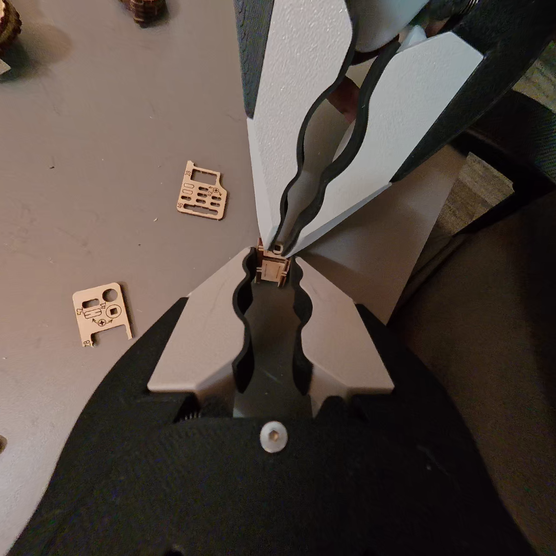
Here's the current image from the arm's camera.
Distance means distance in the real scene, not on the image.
The estimated distance from the spot at [174, 330] to the spot at [479, 5] is 5.1 inches.
Between the spot at [449, 305] and the spot at [65, 360], the greater distance from the camera belongs to the spot at [449, 305].
The spot at [479, 5] is at a depth of 2.5 inches.
In the real scene, the spot at [322, 66] and the spot at [235, 303] are separated by 3.4 inches, point to point.
The camera sees the spot at [322, 66] at a depth of 2.9 inches.
The estimated depth of the spot at [235, 303] from the camera is 3.7 inches.
